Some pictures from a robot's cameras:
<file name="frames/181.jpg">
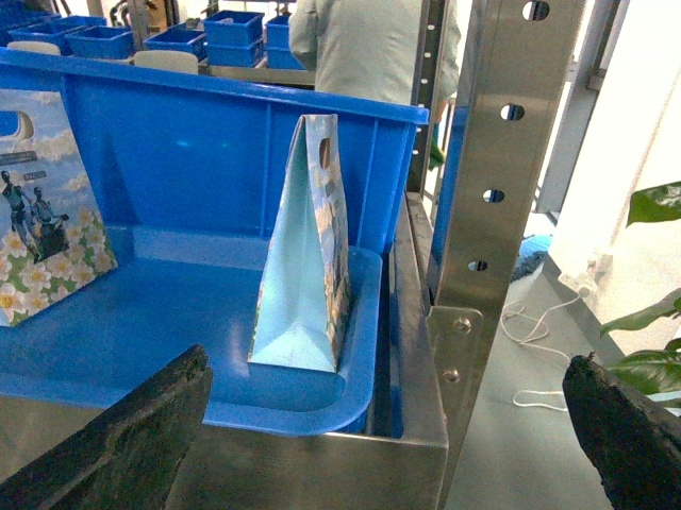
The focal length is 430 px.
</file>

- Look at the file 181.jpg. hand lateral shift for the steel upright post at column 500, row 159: right by 8 centimetres
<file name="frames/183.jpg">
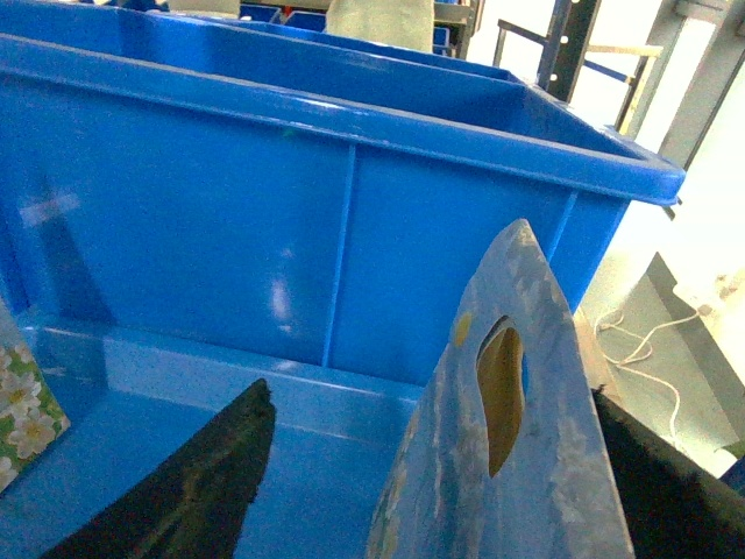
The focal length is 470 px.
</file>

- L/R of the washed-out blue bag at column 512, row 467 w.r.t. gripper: right
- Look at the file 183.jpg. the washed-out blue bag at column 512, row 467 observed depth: 9 centimetres
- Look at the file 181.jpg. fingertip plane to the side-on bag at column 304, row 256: 15 centimetres
